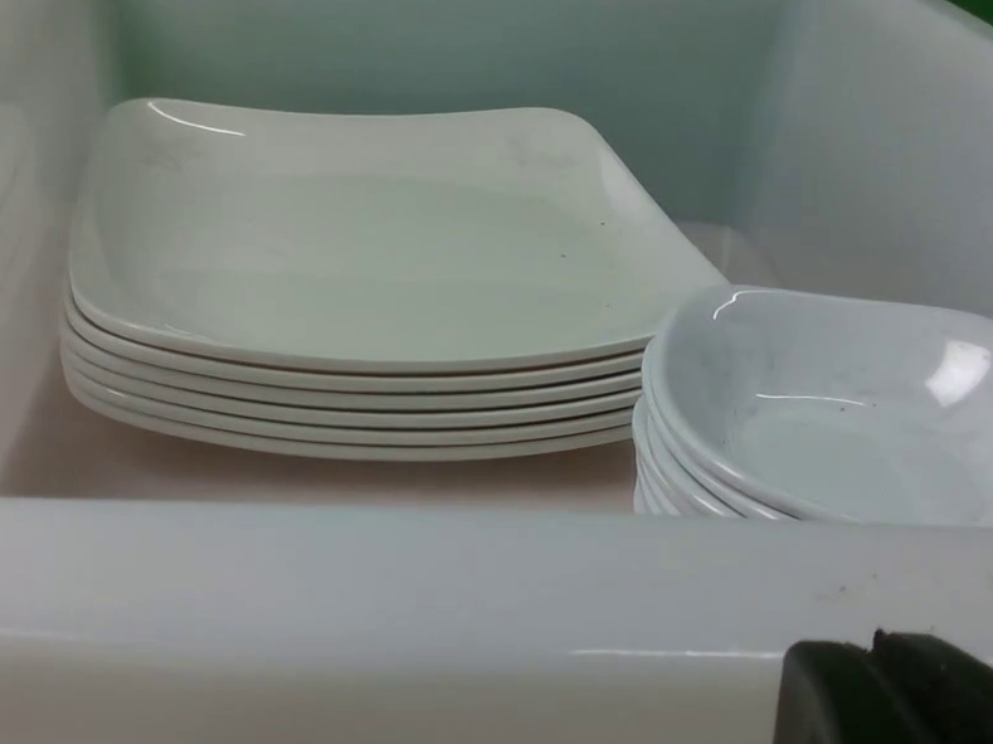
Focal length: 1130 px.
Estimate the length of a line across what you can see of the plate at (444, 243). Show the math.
Physical span ≈ 22.5 cm
Edges: (73, 231), (694, 247)
Apparent span = √((694 − 73)² + (247 − 231)²) = 621 px
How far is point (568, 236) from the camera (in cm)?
47.4
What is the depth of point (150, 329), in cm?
33.2
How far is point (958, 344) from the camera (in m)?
0.34
